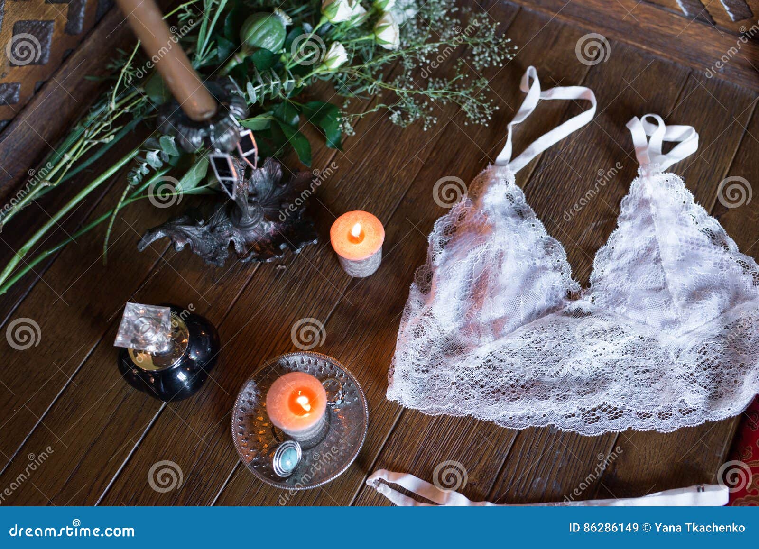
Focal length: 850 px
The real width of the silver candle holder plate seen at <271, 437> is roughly 11.5 centimetres.
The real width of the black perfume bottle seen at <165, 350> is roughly 8.1 centimetres.
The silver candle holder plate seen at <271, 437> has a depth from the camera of 70.0 centimetres.
